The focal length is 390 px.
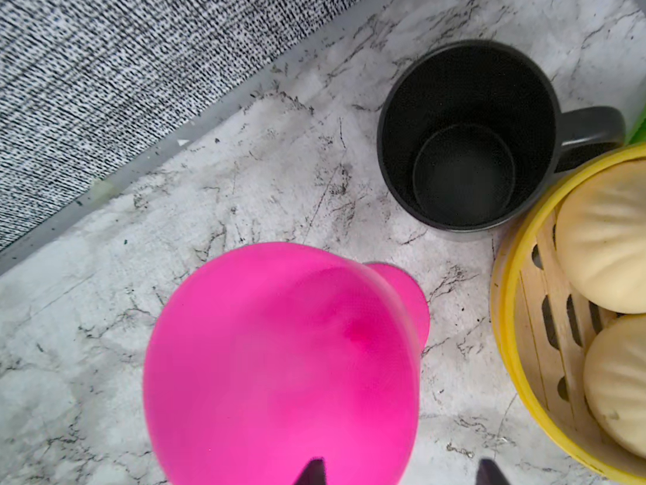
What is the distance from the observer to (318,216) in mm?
294

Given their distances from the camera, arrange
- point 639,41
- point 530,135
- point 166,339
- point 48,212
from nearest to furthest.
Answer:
point 166,339, point 530,135, point 639,41, point 48,212

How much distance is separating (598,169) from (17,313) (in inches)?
17.21

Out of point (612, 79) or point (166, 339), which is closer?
point (166, 339)

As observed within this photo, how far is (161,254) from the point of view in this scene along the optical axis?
1.100 ft

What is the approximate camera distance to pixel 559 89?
24.1cm

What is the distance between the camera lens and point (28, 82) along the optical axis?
0.26 meters

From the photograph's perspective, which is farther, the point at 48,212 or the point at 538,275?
the point at 48,212

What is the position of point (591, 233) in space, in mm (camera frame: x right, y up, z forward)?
(129, 5, 168)

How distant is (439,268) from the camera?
0.26 metres

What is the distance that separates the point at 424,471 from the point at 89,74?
0.31m

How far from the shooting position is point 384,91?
0.931ft

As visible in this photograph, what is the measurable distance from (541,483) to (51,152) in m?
0.38

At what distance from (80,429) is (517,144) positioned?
0.38 metres

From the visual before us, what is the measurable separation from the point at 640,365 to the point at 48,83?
344 millimetres

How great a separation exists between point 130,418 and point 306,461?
265 millimetres

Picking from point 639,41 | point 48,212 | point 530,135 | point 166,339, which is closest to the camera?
point 166,339

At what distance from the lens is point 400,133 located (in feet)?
0.72

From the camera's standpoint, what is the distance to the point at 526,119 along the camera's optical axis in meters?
0.19

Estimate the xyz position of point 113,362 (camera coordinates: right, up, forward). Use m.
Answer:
(-0.158, -0.089, 0.342)

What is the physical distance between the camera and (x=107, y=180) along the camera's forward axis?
34.0cm

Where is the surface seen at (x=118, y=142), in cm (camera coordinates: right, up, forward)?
(-13.6, 6.3, 31.0)

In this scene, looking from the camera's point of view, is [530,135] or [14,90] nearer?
[530,135]
